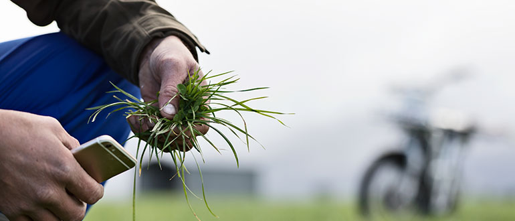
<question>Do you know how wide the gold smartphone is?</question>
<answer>6.6cm</answer>
